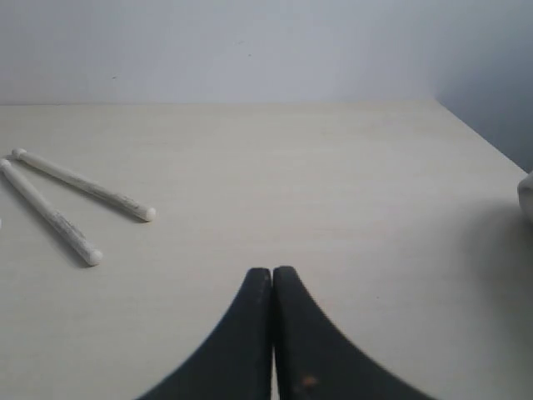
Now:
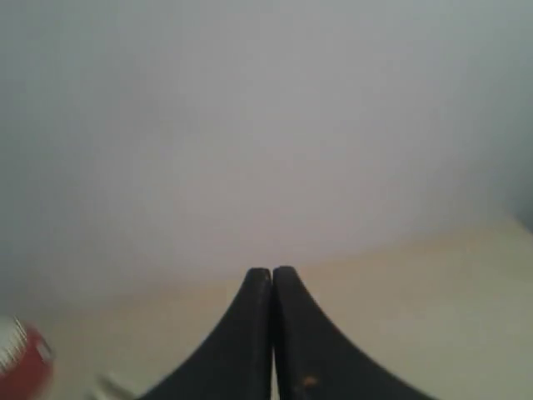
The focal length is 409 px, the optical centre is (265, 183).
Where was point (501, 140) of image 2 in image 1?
out of view
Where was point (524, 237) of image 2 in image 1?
[428, 79]
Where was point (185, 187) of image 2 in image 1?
out of view
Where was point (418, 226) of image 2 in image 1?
[342, 35]
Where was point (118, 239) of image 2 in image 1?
out of view
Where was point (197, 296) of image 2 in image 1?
[102, 46]
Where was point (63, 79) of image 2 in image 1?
out of view
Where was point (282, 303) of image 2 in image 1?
on the gripper
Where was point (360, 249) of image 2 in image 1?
[281, 45]
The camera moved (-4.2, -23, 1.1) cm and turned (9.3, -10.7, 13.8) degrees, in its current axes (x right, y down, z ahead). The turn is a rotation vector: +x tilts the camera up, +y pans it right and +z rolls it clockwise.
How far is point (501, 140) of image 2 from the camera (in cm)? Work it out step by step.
Same point in image 1: out of view, so can't triangulate
Depth ≈ 58.0 cm
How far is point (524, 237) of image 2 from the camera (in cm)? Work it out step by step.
Same point in image 1: (428, 79)
Lens distortion: small
With the camera's turn undone = (428, 79) rotated by (-9.3, 10.7, -13.8) degrees = (491, 94)
Disparity in y = 94 − 237 = -143 px
Pixels from centre = 94 − 183 = -89 px
Depth = (focal length × move down − pixels from centre × move ahead) / disparity = (409 × (-23) − (-89) × 1.1) / (-143) = (-9407 − (-97.9)) / (-143) = -9309.1 / (-143) = 65.1 cm
